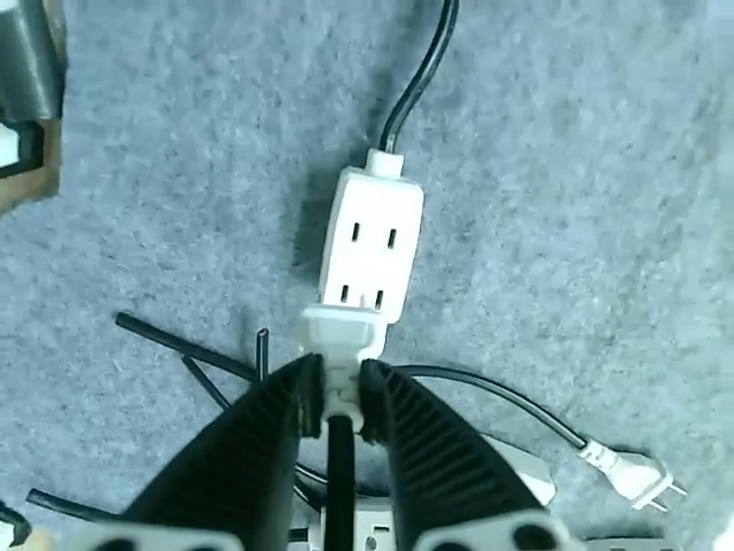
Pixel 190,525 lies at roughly 3.0 inches from the camera.
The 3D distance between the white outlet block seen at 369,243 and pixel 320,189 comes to 1.1 inches.
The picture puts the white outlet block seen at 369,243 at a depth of 6.9 inches.
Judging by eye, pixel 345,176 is 6.7 inches from the camera.
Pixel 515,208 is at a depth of 7.6 inches.
